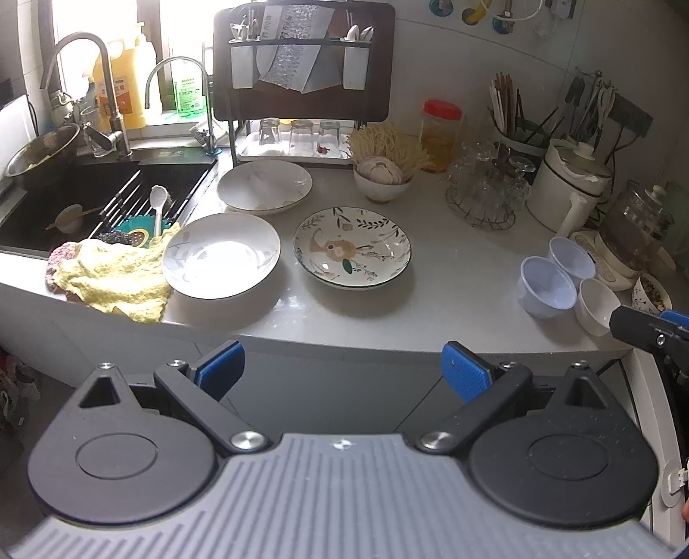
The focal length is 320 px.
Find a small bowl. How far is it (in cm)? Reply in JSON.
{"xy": [565, 253], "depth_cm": 55.5}
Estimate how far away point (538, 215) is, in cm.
65.7
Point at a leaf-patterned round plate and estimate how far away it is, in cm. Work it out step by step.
Position in the image: (348, 247)
Edges: (293, 248), (410, 248)
Apparent size = 410 - 293 = 117 px
Real size: about 18.1 cm
Depth = focal length * real size / apparent size = 320 * 18.1 / 117 = 49.5 cm
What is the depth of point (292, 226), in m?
0.556
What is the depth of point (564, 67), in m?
0.566
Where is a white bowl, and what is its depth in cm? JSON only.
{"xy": [597, 301], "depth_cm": 47.3}
